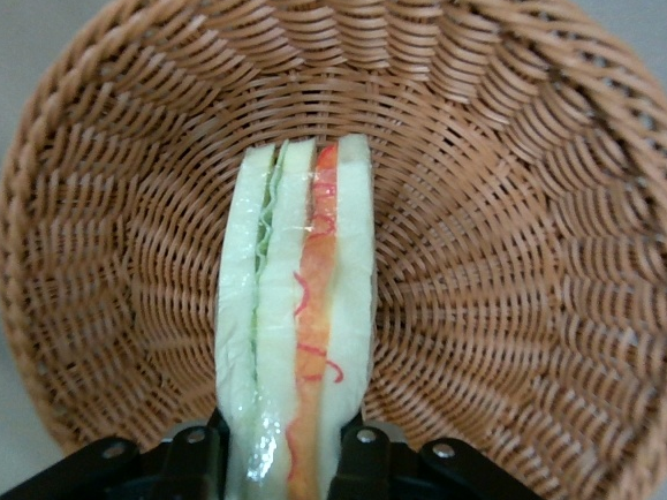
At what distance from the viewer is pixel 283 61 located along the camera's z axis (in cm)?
18.9

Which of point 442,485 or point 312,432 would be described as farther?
point 312,432

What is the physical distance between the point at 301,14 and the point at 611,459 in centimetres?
21.3

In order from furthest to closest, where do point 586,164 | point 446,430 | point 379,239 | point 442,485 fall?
point 446,430 → point 379,239 → point 586,164 → point 442,485

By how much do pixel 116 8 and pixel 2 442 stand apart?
0.979 ft

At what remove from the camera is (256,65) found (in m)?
0.190

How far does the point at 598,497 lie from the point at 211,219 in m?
0.208

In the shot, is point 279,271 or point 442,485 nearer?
point 442,485

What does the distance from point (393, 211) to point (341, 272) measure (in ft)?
0.241

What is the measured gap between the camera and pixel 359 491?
0.088m

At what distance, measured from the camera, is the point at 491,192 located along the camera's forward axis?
0.637 ft

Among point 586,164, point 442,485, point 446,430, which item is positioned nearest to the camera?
point 442,485

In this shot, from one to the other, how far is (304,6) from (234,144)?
0.071 metres

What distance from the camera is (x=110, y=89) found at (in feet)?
0.576

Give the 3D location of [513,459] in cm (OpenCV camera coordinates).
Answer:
(8.7, 10.2, 21.6)

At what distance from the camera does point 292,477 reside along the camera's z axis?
0.119 meters

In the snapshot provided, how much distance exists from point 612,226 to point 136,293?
0.734ft

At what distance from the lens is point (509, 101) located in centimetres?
16.9

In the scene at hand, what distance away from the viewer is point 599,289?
186 millimetres

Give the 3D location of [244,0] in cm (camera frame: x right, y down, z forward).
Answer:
(-3.2, -8.9, 15.9)

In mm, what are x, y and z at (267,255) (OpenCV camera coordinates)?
(-20, 2, 138)

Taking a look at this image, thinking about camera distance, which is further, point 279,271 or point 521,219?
point 521,219

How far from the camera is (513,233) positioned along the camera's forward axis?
0.197 m
